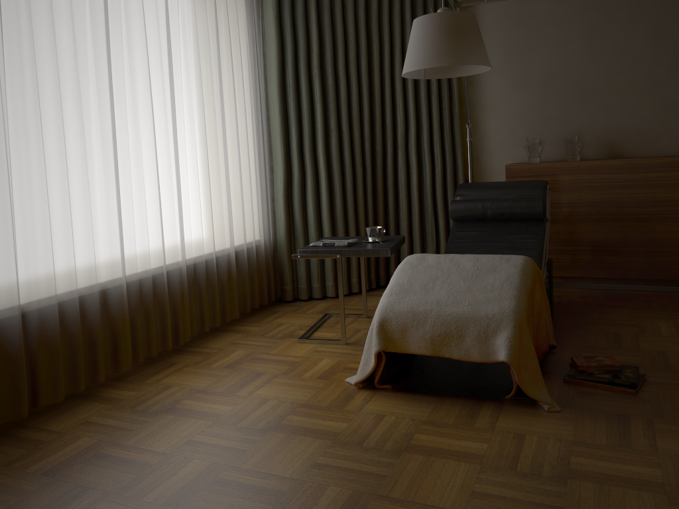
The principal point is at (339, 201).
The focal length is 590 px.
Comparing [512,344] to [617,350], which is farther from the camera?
[617,350]

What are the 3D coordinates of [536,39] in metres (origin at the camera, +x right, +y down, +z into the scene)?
(1.52, -1.25, 4.51)

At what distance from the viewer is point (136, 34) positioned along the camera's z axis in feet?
9.84

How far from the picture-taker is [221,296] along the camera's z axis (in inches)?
142

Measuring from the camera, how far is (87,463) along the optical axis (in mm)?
2025

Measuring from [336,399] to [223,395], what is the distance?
1.67ft

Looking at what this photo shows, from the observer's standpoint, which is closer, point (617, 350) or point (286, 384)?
point (286, 384)

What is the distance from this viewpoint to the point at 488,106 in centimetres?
470

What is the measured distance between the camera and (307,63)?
4.11 metres

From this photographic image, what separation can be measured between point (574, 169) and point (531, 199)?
0.76 meters

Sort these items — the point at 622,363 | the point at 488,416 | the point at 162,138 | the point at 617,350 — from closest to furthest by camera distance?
the point at 488,416 → the point at 622,363 → the point at 617,350 → the point at 162,138

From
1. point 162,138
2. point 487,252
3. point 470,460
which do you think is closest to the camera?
point 470,460

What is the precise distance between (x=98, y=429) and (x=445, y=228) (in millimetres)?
2947

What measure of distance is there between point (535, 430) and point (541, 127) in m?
2.96

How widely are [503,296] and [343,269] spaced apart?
198 centimetres

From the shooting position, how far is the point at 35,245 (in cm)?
242

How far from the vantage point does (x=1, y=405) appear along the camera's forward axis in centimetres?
228

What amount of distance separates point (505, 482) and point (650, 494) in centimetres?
40

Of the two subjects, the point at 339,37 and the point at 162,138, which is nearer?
the point at 162,138

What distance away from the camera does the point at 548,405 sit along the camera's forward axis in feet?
7.32

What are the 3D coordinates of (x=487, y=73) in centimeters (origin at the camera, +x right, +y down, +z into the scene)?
(118, -103, 468)

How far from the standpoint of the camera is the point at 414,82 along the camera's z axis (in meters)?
4.52

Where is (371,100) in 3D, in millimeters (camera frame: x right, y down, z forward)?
(241, -760, 4385)
